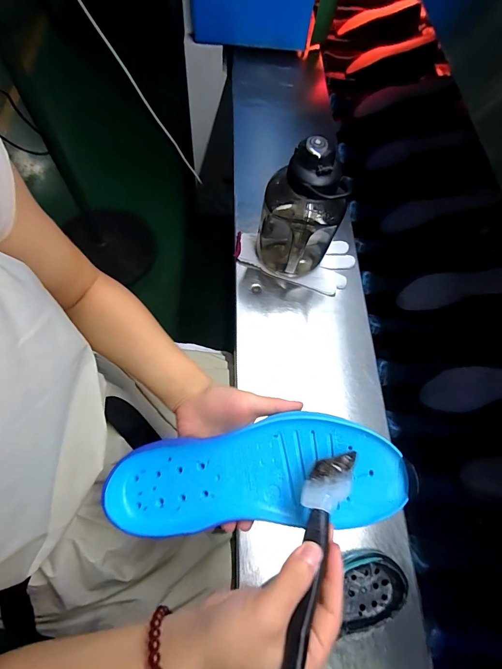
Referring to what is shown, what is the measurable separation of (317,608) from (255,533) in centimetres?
26.3

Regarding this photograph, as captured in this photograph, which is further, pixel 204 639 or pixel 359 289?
pixel 359 289

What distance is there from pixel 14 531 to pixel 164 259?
1456 mm

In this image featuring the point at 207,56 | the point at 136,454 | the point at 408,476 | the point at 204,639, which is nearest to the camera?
the point at 204,639

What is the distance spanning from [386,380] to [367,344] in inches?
3.56

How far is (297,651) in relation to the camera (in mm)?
211

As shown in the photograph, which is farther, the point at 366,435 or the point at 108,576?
the point at 108,576

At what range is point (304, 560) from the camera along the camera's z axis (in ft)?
0.760

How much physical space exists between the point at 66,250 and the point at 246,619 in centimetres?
32.5

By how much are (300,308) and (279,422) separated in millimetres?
340

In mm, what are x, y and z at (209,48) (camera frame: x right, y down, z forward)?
(-106, -736, 895)

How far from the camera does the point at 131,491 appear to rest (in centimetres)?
31.9

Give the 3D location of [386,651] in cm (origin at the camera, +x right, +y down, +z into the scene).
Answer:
(16.8, 39.3, 43.1)

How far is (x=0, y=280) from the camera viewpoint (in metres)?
0.206

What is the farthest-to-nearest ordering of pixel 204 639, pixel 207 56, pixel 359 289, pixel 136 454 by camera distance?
1. pixel 207 56
2. pixel 359 289
3. pixel 136 454
4. pixel 204 639

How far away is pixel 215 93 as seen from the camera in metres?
1.001

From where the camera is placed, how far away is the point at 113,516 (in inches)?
11.85

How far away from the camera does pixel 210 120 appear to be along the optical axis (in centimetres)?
108.9

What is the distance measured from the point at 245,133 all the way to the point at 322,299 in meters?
0.492

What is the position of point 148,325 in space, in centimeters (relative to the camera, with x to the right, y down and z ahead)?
(-11.3, -1.0, 38.3)

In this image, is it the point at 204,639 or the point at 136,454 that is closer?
the point at 204,639

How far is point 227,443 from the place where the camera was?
1.038 feet

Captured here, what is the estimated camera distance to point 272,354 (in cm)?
60.9
